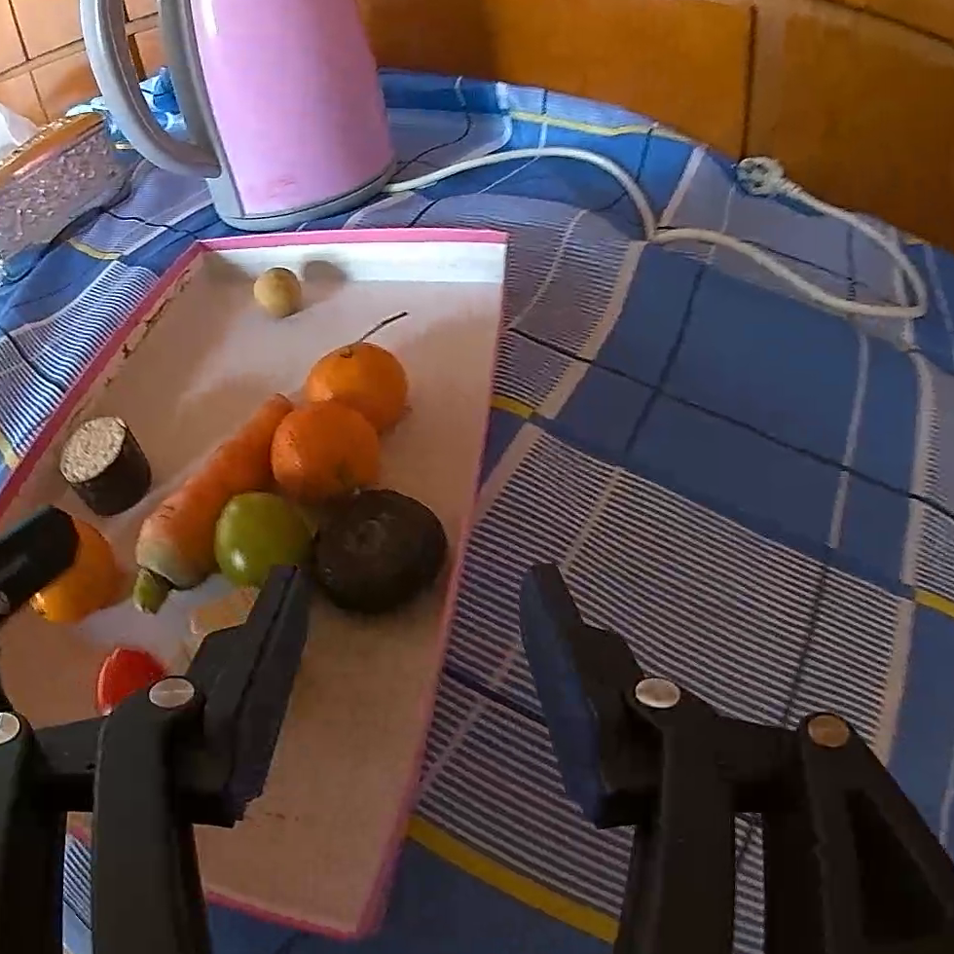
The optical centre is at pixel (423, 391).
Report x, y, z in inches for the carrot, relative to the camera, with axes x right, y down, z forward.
-3.0, 1.7, 7.1
